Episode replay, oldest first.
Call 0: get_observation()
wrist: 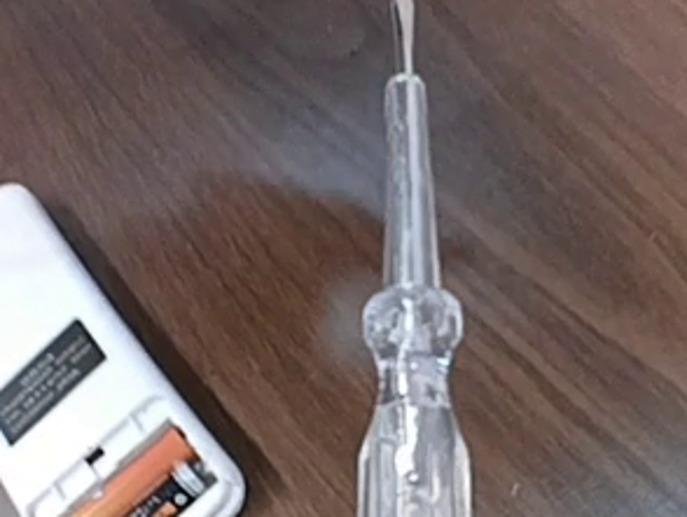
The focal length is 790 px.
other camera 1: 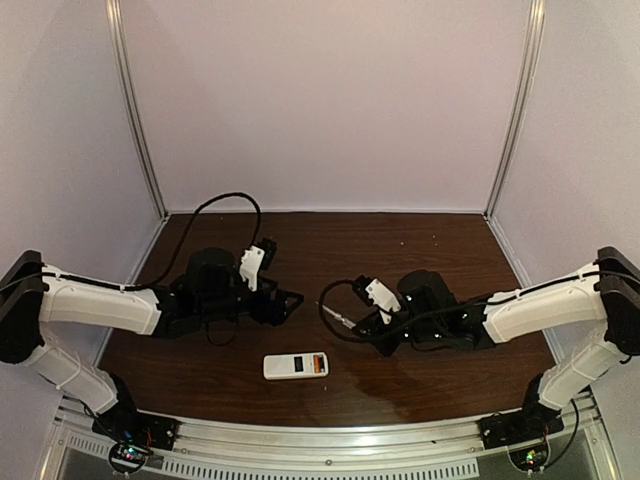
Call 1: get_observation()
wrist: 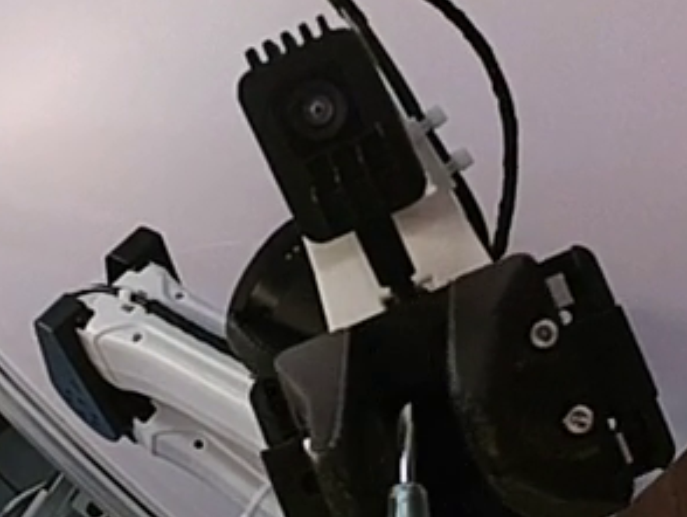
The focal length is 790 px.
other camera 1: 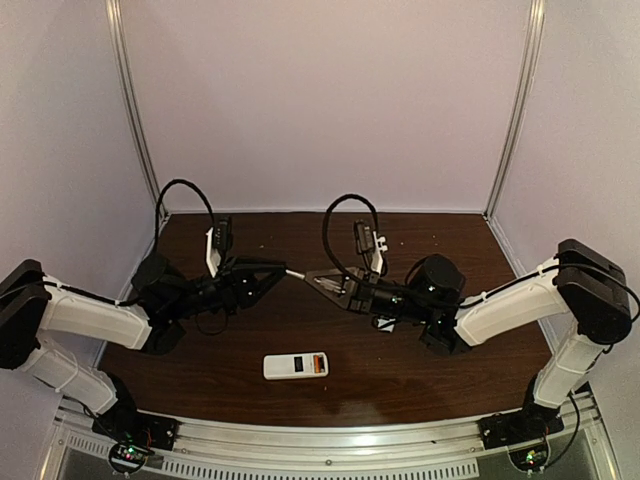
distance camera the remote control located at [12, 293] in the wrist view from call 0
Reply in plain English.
The remote control located at [12, 293] in the wrist view from call 0 lies at roughly 21.9 cm from the camera.
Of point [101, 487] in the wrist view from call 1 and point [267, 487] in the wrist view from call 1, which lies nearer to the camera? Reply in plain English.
From the camera's viewpoint, the closer of point [101, 487] in the wrist view from call 1 and point [267, 487] in the wrist view from call 1 is point [267, 487] in the wrist view from call 1.
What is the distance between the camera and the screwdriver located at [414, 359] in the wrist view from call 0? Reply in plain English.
Relative to the camera, the screwdriver located at [414, 359] in the wrist view from call 0 sits at a depth of 10.6 cm.
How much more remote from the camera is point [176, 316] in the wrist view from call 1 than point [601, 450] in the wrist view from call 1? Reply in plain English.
The depth of point [176, 316] in the wrist view from call 1 exceeds that of point [601, 450] in the wrist view from call 1 by 26.1 cm.
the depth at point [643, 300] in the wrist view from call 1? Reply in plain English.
Relative to the camera, point [643, 300] in the wrist view from call 1 sits at a depth of 63.9 cm.
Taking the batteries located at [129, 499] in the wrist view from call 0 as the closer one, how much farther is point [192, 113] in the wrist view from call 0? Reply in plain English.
The additional distance from the camera to point [192, 113] in the wrist view from call 0, beyond the batteries located at [129, 499] in the wrist view from call 0, is 7.2 cm.
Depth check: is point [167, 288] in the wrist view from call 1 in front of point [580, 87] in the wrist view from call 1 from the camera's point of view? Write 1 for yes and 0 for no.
1
